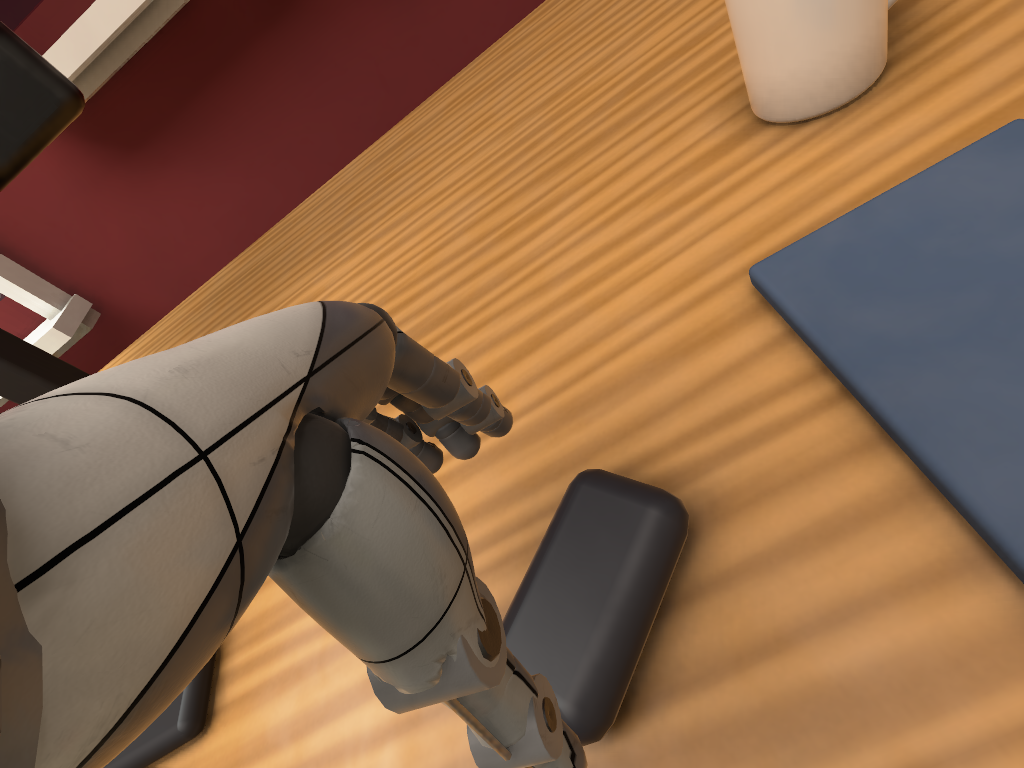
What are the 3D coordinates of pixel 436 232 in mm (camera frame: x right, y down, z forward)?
(-81, -163, 546)

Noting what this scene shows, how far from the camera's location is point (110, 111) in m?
1.09

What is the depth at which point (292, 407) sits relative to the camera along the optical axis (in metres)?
0.08

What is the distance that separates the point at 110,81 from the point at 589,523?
1.40 meters

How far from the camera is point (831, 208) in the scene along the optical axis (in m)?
0.29

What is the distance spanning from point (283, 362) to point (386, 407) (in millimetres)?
336

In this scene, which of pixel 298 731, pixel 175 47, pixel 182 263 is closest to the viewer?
pixel 298 731

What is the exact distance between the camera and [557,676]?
200 millimetres

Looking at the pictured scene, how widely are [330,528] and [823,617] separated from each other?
19.5 centimetres

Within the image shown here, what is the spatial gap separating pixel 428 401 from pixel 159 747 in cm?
32.7

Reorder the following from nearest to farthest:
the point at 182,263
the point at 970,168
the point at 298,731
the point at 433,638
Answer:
the point at 433,638 < the point at 970,168 < the point at 298,731 < the point at 182,263

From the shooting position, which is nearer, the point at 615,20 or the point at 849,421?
the point at 849,421

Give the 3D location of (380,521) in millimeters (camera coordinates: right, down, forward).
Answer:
(-22, 23, 83)

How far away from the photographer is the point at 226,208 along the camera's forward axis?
4.187 feet

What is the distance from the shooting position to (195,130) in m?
1.16

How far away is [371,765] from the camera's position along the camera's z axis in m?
0.25

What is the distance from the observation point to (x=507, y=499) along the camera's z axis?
29.9cm

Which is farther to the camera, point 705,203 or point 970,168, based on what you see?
point 705,203

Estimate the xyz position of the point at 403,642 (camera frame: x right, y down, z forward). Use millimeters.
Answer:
(-19, 46, 91)

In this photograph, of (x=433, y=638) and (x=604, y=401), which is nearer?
(x=433, y=638)

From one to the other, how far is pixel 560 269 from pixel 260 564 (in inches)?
13.94

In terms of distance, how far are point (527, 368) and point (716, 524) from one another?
0.542 feet

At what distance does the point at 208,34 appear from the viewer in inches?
41.53
